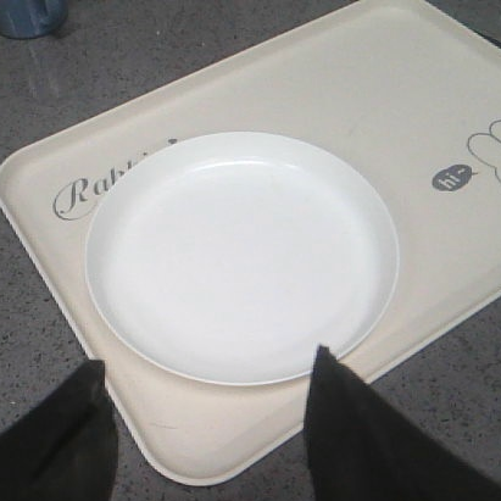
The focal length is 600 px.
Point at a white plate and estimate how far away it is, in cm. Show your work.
Pixel: (243, 250)
Opposite edges: (85, 258), (397, 258)
Span in pixels = 397 - 85 = 312 px
Physical span: about 18.2 cm
Depth = focal length * physical span / span in pixels = 600 * 18.2 / 312 = 35.0 cm
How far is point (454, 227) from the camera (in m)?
0.37
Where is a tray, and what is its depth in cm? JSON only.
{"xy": [480, 155], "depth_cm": 40.7}
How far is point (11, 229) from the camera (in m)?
0.39
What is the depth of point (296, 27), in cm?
50.7
